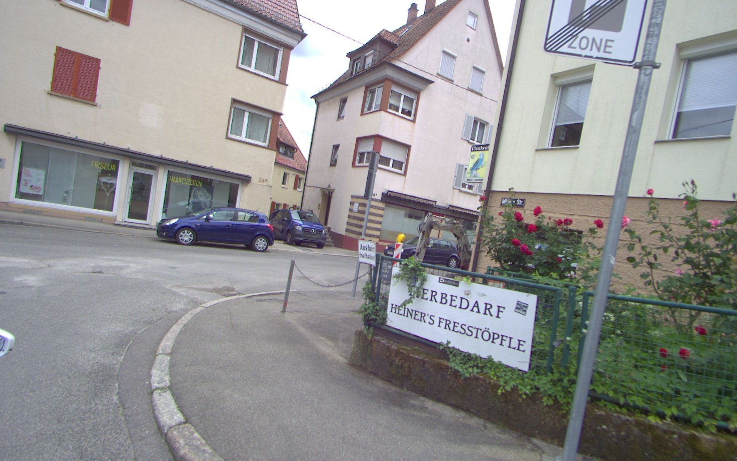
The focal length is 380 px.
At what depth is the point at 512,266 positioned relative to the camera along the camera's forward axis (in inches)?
215

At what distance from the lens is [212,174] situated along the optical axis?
52.2 ft

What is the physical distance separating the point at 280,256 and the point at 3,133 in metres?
9.83

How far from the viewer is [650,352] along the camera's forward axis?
320 centimetres

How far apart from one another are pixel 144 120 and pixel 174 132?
3.54 feet

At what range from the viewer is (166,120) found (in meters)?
15.0

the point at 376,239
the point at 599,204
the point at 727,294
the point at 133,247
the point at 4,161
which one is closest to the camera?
the point at 727,294

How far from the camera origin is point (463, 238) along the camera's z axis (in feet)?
39.8

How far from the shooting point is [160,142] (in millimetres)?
14990

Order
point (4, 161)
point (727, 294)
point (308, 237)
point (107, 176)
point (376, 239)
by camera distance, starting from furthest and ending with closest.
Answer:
point (376, 239), point (308, 237), point (107, 176), point (4, 161), point (727, 294)

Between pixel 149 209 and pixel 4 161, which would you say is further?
pixel 149 209

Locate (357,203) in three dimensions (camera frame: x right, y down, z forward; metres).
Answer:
(-0.69, -1.99, 21.00)

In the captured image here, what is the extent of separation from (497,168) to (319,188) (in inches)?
619

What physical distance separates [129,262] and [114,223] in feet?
23.9

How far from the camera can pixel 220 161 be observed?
1621cm

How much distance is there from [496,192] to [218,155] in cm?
1230

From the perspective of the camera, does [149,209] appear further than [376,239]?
No

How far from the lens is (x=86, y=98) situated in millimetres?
13665

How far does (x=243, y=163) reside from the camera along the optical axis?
16733 millimetres

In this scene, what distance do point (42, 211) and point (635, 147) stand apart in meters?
17.3

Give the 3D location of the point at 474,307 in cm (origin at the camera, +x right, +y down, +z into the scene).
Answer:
(92, 57, 336)

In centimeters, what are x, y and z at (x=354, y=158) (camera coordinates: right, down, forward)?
(-93, -461, 2189)

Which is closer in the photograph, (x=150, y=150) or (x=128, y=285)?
(x=128, y=285)
